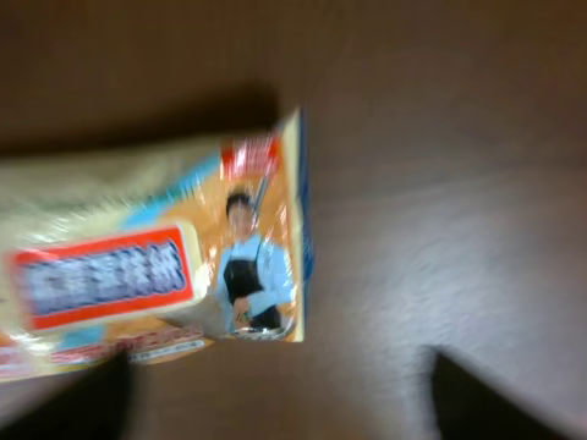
What is the depth value of the snack packet @ (76, 256) (inches)? Roughly is fine. 8
In which direction and by how much should the end effector translate sideways to align with the snack packet @ (76, 256) (inches)? Roughly is fine. Count right as positive. -4
